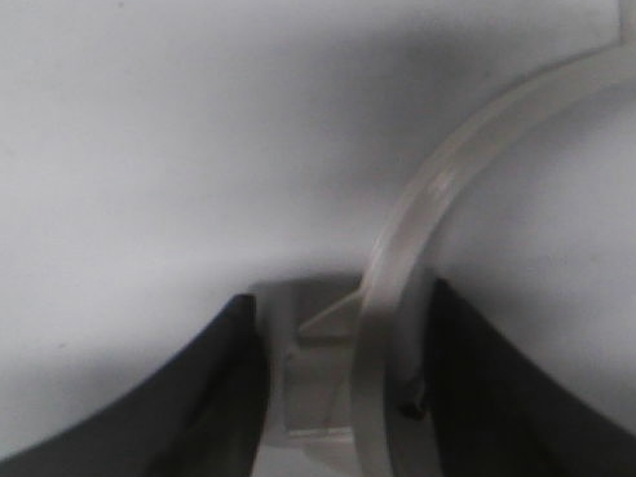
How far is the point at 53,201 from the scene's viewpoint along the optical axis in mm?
127

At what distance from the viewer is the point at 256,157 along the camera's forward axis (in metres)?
0.123

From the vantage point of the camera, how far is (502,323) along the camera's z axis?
0.126 metres

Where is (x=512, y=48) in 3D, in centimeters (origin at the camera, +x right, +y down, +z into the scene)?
(3.7, -3.6, 11.7)

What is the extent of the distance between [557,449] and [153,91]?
9.3 cm

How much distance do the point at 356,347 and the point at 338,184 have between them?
1.23 inches

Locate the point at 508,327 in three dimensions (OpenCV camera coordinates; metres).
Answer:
(0.038, 0.018, 0.126)

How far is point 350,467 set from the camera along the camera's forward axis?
126 mm

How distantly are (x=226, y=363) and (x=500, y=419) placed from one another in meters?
0.040

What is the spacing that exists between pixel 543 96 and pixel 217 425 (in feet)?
0.255

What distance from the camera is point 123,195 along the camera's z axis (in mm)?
126

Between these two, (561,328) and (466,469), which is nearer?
(466,469)

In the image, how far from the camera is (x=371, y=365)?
114mm

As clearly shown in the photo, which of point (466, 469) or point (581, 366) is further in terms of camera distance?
point (581, 366)

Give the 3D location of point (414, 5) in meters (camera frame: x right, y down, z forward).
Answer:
(0.018, -0.044, 0.117)

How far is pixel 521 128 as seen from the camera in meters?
0.113

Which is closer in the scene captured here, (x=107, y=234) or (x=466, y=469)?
(x=466, y=469)

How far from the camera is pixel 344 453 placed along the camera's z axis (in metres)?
0.124

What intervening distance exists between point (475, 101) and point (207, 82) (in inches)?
2.03

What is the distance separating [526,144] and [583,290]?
0.031m

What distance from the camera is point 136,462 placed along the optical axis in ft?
0.227
